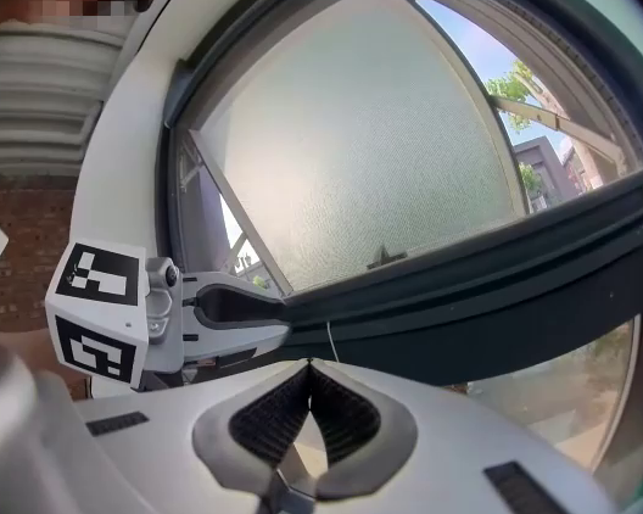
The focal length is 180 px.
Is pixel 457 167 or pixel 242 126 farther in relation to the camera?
pixel 242 126

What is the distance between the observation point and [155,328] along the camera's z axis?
0.09 metres

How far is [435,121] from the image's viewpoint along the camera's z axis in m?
0.35

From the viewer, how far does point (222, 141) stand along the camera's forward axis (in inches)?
22.24

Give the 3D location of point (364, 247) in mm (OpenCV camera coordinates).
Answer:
(128, -28, 539)

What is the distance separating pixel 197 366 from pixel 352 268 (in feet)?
1.66

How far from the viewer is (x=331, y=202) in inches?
20.68

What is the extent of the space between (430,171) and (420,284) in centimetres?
39.8

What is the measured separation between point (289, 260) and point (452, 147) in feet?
1.94

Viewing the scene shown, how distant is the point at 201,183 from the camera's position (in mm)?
571

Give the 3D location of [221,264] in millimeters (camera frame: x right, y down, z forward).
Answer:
(-331, 23, 558)

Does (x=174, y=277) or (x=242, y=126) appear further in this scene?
(x=242, y=126)

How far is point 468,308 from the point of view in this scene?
120 millimetres

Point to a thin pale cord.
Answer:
(329, 334)

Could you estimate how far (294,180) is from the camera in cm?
53.9

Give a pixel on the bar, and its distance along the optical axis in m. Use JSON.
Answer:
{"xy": [471, 284], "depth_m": 0.122}

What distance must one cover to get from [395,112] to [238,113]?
0.49 meters

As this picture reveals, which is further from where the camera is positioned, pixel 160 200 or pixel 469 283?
pixel 160 200

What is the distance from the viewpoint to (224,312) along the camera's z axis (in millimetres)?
177
